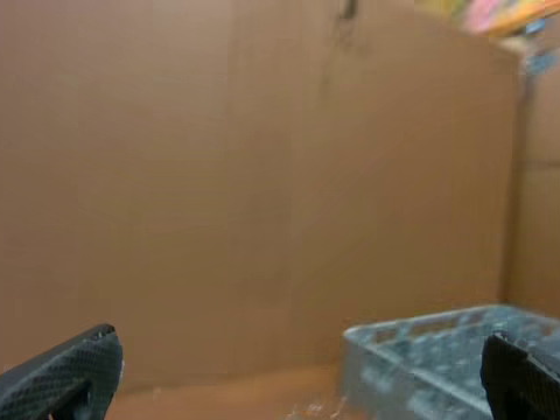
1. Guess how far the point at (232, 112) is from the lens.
Approximately 64.0 cm.
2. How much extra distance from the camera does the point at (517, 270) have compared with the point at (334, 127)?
Looks like 21.9 cm.
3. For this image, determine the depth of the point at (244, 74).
It's 64.2 cm away.
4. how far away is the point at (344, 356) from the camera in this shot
64.5 cm, roughly.
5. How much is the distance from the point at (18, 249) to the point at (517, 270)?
105.9 cm or so.
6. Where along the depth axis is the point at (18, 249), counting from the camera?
I'd say 53.6 cm.
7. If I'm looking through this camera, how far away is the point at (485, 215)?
The camera is 92.3 cm from the point at (485, 215).
